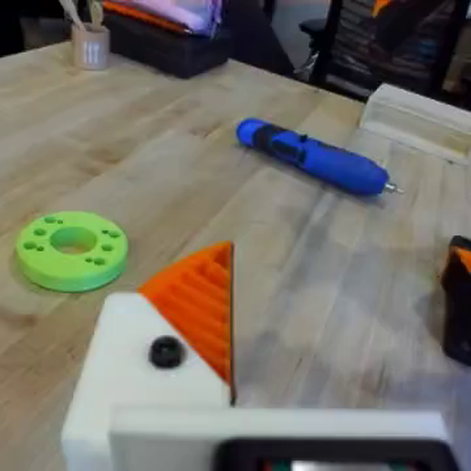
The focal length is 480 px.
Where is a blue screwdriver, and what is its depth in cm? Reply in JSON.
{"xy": [315, 156], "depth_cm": 60.4}
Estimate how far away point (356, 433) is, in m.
0.090
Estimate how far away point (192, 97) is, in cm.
77.5
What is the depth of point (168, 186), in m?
0.544
